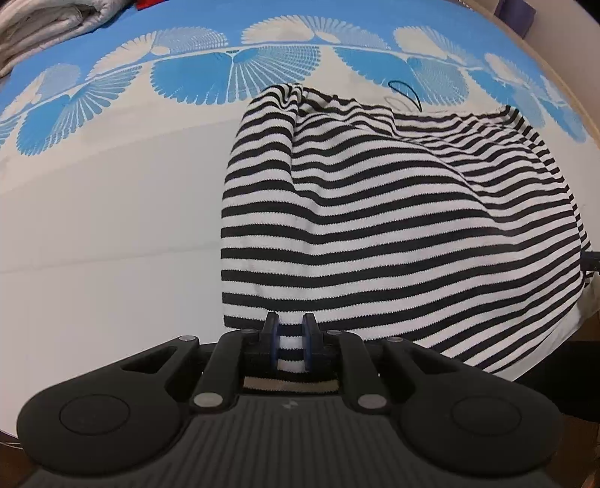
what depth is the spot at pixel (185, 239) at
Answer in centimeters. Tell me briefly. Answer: The depth of the spot at pixel (185, 239) is 25.1 cm.
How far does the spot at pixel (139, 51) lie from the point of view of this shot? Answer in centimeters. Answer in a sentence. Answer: From where the picture was taken, the spot at pixel (139, 51) is about 37.0 cm away.
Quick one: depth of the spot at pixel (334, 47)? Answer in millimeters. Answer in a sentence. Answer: From the lens, the spot at pixel (334, 47) is about 393 mm away.
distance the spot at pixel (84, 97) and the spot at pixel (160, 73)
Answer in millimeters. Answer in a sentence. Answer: The distance of the spot at pixel (84, 97) from the spot at pixel (160, 73) is about 149 mm.
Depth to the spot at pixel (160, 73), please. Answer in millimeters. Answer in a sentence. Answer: Looking through the camera, the spot at pixel (160, 73) is about 340 mm away.
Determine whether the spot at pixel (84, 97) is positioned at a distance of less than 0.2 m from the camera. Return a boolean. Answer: False
